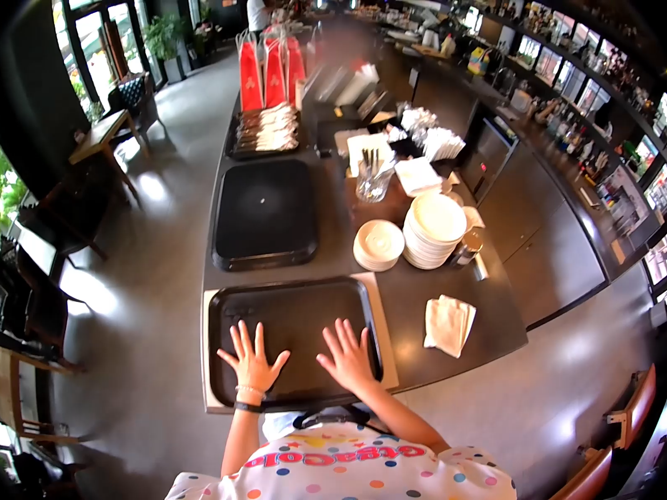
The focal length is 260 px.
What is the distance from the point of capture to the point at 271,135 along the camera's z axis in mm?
924

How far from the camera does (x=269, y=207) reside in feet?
2.321

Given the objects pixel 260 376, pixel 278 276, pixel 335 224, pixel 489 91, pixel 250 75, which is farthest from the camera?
pixel 489 91

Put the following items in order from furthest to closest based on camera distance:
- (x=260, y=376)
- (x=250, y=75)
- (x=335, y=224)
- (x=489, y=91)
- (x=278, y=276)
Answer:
(x=489, y=91)
(x=250, y=75)
(x=335, y=224)
(x=278, y=276)
(x=260, y=376)

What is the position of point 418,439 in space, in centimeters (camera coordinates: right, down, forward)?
(15.7, 34.5, 35.4)

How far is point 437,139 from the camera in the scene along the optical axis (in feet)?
2.140

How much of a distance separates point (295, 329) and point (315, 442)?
12.15 inches

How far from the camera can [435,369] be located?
0.528 meters

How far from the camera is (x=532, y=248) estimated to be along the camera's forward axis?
1.273m

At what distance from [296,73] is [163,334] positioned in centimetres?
170.5

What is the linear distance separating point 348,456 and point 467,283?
587 mm

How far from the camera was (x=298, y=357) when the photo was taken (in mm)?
540

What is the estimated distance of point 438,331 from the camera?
556mm

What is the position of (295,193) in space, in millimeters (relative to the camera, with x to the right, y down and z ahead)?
(-113, -167, 745)

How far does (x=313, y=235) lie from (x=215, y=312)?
1.069 ft

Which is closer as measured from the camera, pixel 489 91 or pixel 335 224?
pixel 335 224

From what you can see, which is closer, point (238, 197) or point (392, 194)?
point (392, 194)

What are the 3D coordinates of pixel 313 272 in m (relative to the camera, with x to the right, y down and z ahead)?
(-0.050, 0.057, 0.650)

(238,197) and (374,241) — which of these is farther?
(238,197)

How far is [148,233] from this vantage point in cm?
173.4

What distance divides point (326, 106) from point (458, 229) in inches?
26.24

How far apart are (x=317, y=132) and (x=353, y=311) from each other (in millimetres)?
680

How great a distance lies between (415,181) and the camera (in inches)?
24.62
